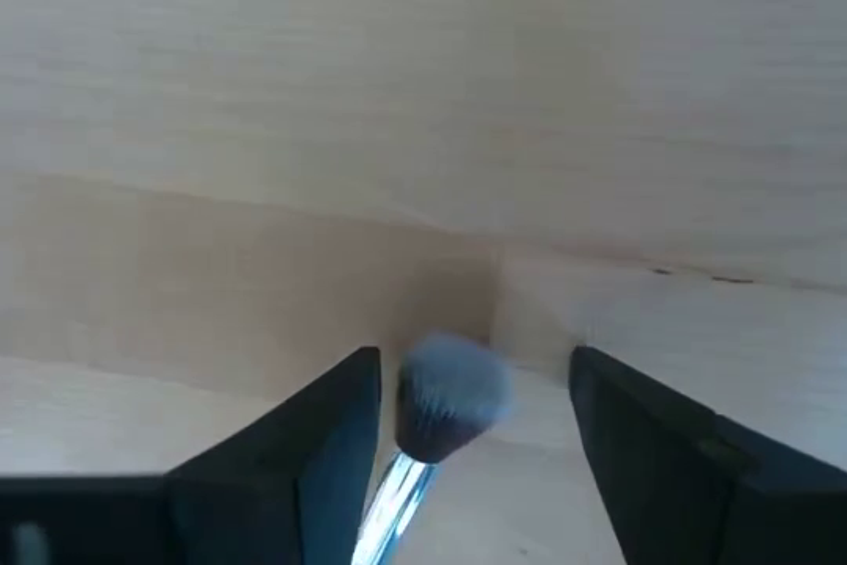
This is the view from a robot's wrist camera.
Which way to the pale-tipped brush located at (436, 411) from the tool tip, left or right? left
